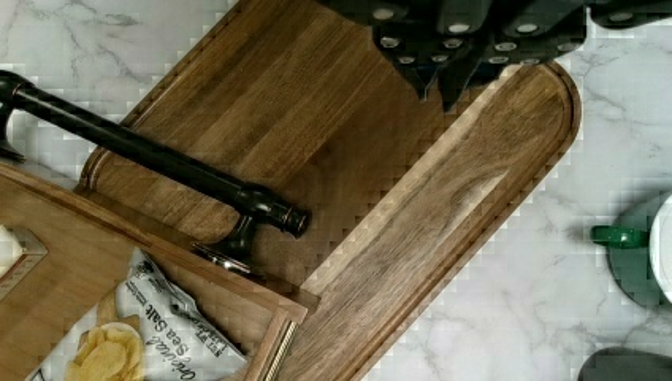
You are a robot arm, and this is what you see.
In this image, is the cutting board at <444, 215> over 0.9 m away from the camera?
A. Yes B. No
B
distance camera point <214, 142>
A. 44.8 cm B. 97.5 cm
A
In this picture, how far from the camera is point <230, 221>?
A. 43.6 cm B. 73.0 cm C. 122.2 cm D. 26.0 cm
A
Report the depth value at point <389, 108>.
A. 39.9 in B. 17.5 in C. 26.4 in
B
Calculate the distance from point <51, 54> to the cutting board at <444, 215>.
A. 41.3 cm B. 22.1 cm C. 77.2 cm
A
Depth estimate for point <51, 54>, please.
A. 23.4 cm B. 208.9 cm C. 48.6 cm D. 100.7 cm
C
